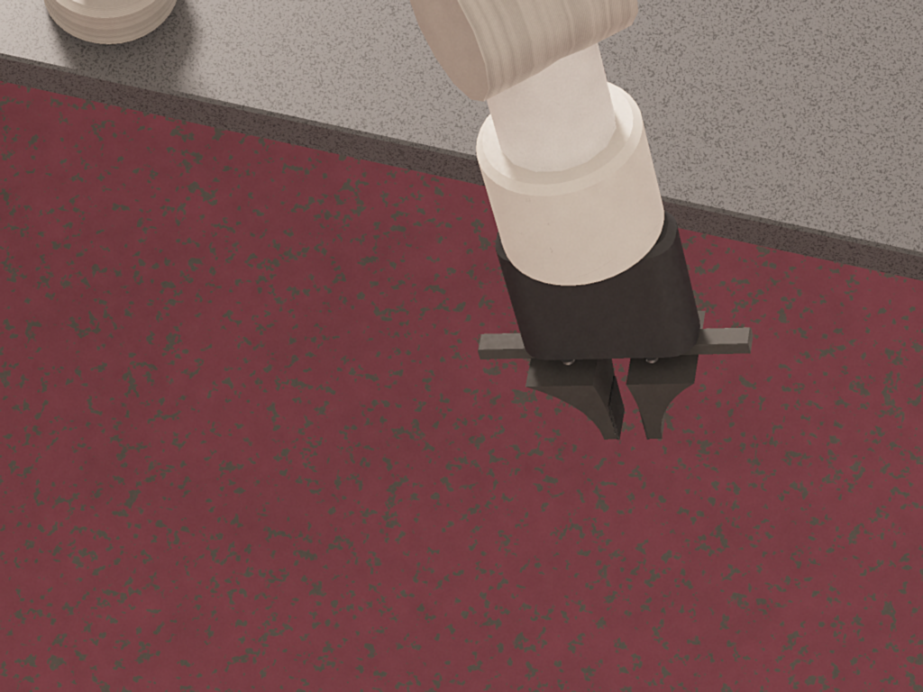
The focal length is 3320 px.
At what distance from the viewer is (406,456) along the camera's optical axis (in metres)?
2.61

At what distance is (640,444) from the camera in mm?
2618

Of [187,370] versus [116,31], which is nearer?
[116,31]

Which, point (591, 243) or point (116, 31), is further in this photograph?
point (116, 31)

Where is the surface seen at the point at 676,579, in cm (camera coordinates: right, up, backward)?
(16.6, -18.1, -256.8)

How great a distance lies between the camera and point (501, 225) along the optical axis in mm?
1255

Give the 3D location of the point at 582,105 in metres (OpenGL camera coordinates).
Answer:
(0.044, 0.087, -1.208)

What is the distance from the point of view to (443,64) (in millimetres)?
1204

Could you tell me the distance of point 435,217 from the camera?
2.70m

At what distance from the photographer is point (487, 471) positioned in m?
2.60

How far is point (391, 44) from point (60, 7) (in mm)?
183

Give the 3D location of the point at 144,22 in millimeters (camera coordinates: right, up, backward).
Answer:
(-174, 178, -1824)

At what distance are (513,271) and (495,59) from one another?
5.56 inches

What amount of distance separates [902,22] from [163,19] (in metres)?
0.41

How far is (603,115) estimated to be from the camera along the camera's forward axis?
4.005 ft

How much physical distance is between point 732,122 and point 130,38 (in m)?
0.34

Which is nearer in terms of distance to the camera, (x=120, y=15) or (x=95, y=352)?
(x=120, y=15)

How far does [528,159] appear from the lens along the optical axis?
1224 millimetres

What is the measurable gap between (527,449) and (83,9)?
88.8cm

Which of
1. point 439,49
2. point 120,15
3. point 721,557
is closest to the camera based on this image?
point 439,49

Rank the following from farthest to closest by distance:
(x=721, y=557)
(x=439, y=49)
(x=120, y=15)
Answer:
(x=721, y=557) > (x=120, y=15) > (x=439, y=49)

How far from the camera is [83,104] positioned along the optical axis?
9.002 feet

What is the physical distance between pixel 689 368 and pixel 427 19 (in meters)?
0.20
